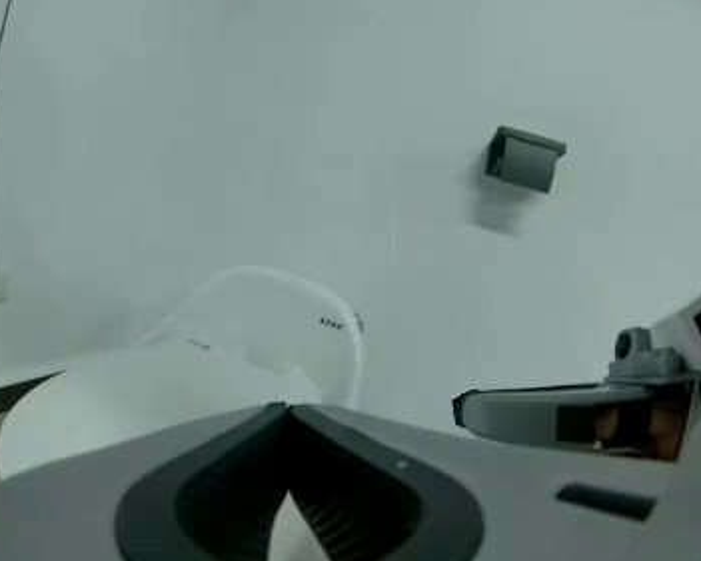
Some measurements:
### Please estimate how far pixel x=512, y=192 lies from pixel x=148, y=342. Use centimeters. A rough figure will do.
Close to 95 centimetres.

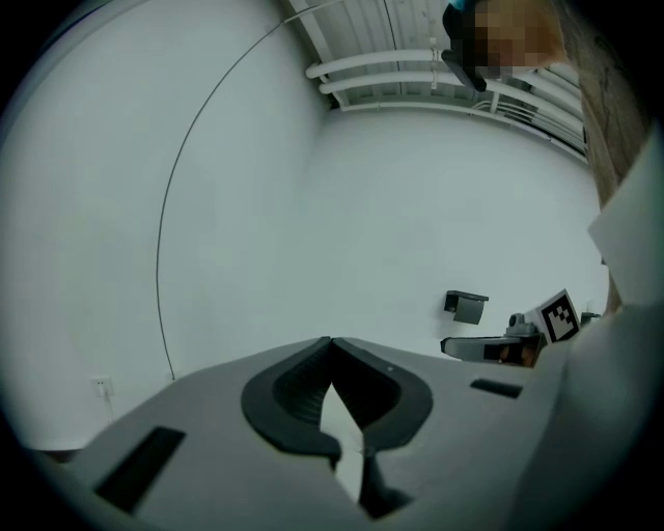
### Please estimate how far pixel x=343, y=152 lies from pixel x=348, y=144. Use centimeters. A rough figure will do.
Close to 10 centimetres.

